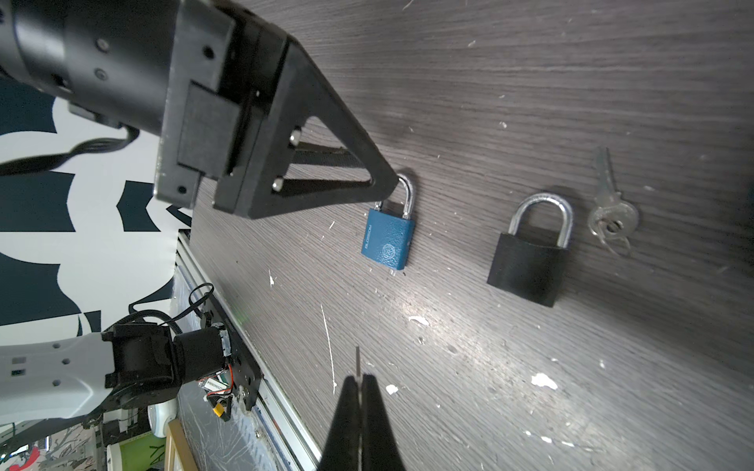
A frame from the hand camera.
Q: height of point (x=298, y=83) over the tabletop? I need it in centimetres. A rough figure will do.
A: 11 centimetres
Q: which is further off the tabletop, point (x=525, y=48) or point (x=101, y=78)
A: Point (x=101, y=78)
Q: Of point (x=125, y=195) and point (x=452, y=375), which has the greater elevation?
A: Point (x=125, y=195)
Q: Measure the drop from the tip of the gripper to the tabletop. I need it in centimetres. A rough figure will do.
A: 10 centimetres
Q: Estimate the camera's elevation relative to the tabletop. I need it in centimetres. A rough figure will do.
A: 17 centimetres
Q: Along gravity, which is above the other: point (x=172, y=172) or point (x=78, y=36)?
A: Point (x=78, y=36)
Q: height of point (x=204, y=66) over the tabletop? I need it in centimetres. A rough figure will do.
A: 14 centimetres
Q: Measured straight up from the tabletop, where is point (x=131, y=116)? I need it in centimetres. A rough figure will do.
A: 15 centimetres
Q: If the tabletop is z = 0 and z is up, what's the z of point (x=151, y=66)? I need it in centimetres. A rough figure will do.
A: 15 centimetres
